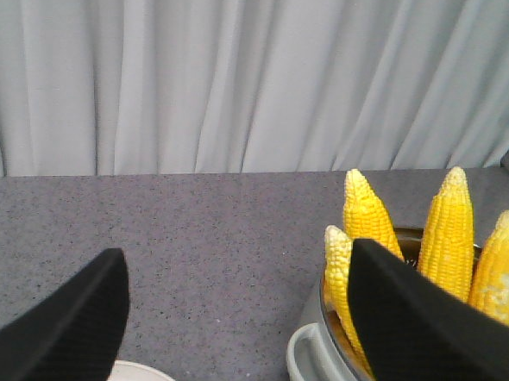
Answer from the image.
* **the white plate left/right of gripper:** left
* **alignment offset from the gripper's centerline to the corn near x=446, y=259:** 202mm right, then 161mm down
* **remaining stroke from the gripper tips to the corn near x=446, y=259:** 240mm
